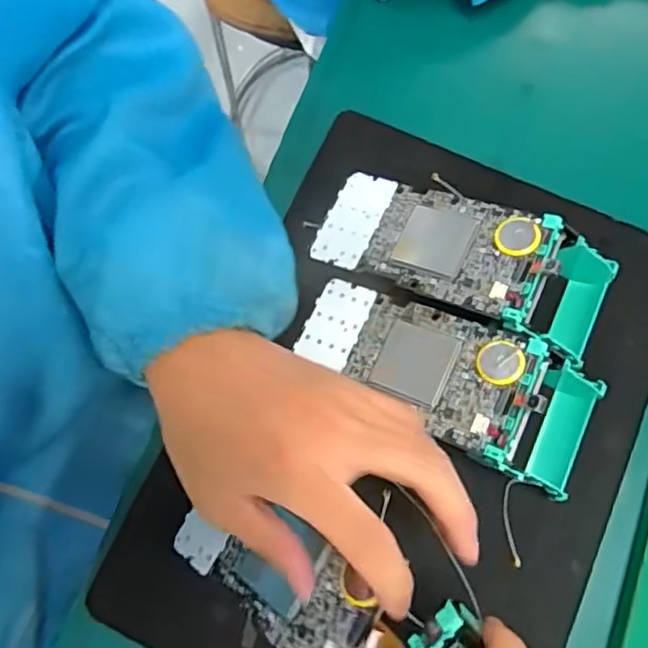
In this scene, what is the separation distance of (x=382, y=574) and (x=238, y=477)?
0.07m

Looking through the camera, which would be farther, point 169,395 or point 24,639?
point 24,639

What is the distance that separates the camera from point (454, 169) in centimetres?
41.3

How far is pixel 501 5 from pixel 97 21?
299 millimetres

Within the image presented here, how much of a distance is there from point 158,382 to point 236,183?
105mm

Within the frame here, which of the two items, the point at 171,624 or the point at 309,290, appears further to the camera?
the point at 309,290

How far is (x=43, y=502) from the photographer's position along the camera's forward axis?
0.37 meters

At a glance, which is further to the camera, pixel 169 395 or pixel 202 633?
pixel 202 633

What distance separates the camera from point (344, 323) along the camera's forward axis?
0.38m

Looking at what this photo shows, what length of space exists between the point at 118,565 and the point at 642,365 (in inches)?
12.79

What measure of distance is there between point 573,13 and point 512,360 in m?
0.30

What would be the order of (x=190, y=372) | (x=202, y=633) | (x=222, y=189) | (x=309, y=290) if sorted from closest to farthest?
(x=190, y=372) < (x=222, y=189) < (x=202, y=633) < (x=309, y=290)

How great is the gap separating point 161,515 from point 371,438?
167mm

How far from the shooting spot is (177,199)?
289mm

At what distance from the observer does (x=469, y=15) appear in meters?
0.47

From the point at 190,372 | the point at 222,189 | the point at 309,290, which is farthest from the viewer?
the point at 309,290

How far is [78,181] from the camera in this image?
11.20 inches

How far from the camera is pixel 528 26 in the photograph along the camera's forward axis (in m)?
0.46

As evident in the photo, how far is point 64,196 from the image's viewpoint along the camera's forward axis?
0.929 feet

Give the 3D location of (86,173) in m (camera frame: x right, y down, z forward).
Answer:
(-0.107, -0.068, 0.285)

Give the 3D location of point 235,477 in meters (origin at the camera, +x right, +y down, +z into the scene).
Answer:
(-0.036, 0.062, 0.254)

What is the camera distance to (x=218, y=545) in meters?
0.34

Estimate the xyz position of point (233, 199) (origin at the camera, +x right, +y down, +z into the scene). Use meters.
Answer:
(-0.043, -0.059, 0.301)
